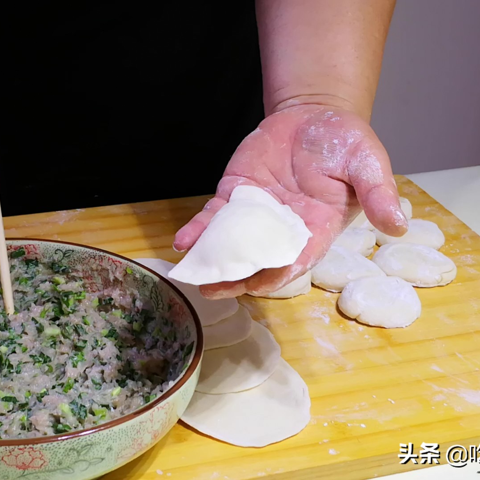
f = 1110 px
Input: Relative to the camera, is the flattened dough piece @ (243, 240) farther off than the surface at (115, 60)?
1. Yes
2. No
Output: 2
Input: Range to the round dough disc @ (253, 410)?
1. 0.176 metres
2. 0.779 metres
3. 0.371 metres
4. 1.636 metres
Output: 2
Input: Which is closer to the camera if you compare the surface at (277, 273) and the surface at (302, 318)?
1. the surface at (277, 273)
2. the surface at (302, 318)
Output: 1
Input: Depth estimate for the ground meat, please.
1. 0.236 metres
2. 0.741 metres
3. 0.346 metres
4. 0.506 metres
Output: 2
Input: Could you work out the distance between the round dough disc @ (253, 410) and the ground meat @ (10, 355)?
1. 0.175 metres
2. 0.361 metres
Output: 1
